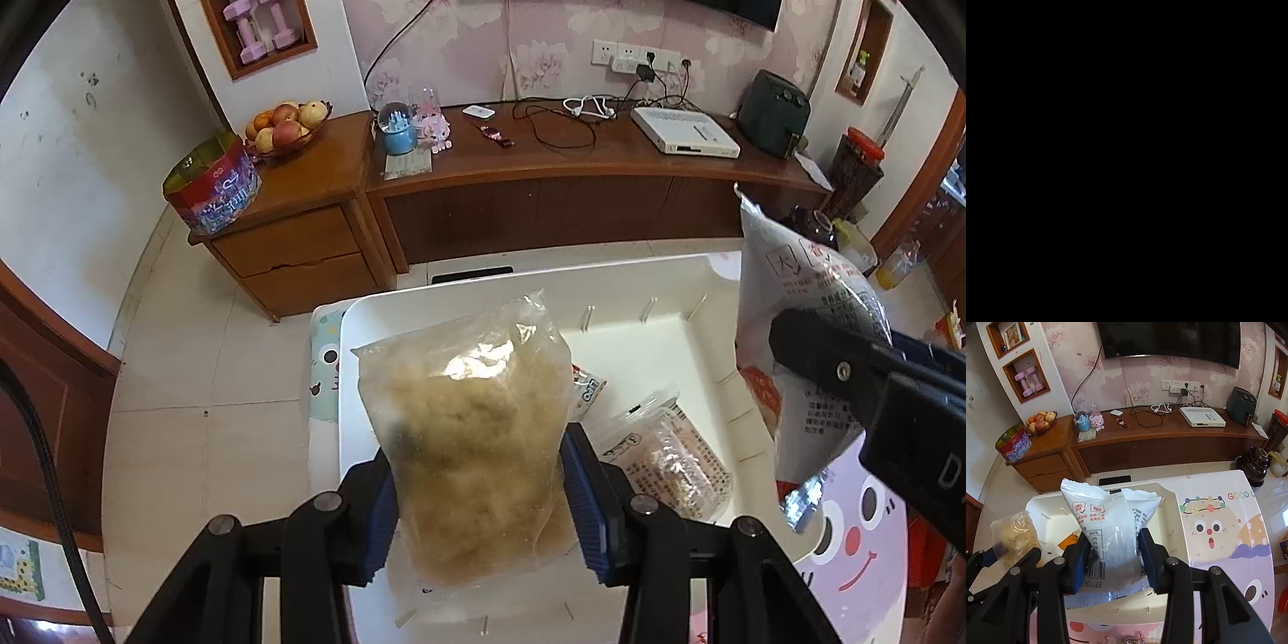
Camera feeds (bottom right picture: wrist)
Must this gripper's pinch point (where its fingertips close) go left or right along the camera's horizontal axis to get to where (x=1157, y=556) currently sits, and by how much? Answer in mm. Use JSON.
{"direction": "right", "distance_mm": 27}

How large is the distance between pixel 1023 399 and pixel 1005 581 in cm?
126.3

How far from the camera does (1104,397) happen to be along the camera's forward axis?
3.457ft

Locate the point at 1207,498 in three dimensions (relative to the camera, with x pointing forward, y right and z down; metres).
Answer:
(0.336, 0.198, 0.034)

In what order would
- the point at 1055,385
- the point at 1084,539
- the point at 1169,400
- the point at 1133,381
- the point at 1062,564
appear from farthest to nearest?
the point at 1169,400 → the point at 1133,381 → the point at 1055,385 → the point at 1084,539 → the point at 1062,564

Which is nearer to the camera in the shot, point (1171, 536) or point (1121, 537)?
point (1121, 537)

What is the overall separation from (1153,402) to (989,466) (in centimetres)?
211.8

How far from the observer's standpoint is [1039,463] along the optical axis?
2.871 ft

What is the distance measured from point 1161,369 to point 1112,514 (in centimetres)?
119.3

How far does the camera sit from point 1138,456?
111.1cm

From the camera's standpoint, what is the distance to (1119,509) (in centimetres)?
10.6

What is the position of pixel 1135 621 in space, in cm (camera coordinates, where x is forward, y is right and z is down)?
(20.1, 2.4, 26.7)

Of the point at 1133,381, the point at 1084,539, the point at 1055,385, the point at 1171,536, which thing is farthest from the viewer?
the point at 1133,381

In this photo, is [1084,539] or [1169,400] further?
[1169,400]

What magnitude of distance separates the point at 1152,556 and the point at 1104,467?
1155 millimetres

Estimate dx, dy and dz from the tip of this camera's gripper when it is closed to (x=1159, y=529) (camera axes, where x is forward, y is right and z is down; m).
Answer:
(0.181, 0.080, 0.053)

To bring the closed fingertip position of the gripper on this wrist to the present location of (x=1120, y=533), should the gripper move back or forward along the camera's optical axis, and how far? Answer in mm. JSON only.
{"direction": "back", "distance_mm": 33}

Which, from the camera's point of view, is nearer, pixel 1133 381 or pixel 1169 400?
pixel 1133 381

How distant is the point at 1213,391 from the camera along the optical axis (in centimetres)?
98.6

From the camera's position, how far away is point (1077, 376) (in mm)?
867

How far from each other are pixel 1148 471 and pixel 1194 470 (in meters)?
0.402

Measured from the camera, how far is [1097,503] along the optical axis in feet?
0.366

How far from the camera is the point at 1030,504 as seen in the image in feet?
0.921

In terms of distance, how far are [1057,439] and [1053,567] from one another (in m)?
0.928

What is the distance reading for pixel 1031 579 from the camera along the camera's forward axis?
55 mm

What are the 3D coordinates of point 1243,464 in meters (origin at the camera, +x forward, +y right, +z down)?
(0.987, 0.983, -0.171)

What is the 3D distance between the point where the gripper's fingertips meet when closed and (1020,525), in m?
0.115
